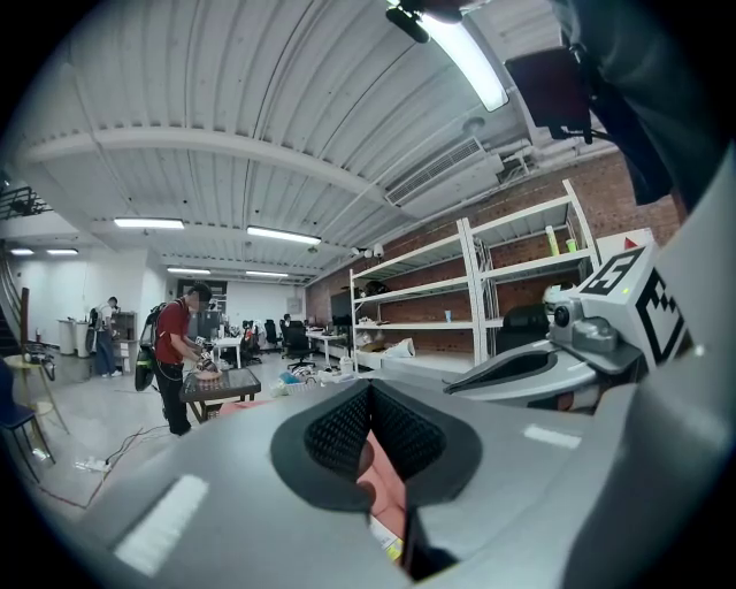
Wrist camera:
**How far into the scene is the spot at (404,373), counting from the camera?**
2.75 m.

**The spot at (443,168) or the spot at (286,235), farther from camera?**
The spot at (286,235).

**Need depth of the spot at (435,139) from the camera.**
1.42 m.

**From this vantage point, how far off is the spot at (383,289)?**
2.78 m.

